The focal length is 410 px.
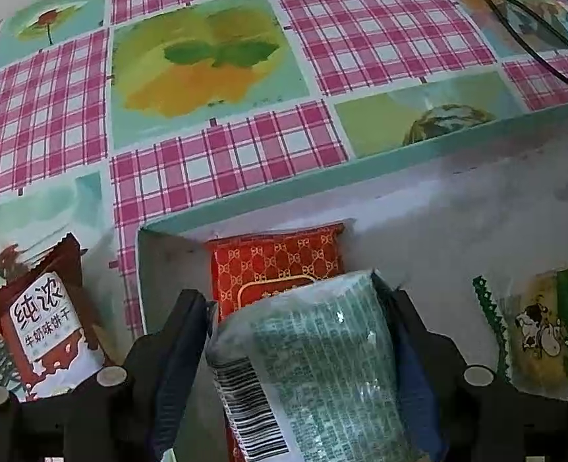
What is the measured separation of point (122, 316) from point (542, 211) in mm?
212

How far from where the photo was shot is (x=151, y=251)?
15.7cm

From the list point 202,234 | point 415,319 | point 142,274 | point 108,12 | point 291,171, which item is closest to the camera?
point 415,319

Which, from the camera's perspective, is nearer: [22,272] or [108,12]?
[22,272]

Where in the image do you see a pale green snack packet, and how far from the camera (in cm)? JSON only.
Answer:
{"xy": [315, 376], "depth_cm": 10.0}

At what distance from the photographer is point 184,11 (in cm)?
25.3

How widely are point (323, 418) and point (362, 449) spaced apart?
15 mm

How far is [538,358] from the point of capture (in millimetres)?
130

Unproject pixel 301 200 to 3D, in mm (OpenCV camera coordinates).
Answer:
(7, -13, 171)

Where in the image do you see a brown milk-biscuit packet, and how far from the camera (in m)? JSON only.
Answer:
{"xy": [49, 323], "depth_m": 0.148}

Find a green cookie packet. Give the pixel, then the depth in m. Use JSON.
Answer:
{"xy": [559, 327], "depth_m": 0.133}

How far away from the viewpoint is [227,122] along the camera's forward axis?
212 millimetres

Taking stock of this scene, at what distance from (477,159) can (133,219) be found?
0.571ft

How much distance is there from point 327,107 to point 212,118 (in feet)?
0.21

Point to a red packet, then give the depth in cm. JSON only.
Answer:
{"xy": [273, 264], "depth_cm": 16.4}

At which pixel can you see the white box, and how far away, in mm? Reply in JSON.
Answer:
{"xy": [424, 198], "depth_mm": 181}

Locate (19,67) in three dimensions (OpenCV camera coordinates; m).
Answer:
(-0.208, -0.122, 0.248)

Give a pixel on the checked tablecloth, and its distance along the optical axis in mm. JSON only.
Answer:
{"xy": [194, 60], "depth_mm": 231}

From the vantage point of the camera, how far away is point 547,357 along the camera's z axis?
0.13 m

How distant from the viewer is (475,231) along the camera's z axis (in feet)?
0.57

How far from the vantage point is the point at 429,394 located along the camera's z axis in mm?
73

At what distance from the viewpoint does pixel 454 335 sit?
157 mm
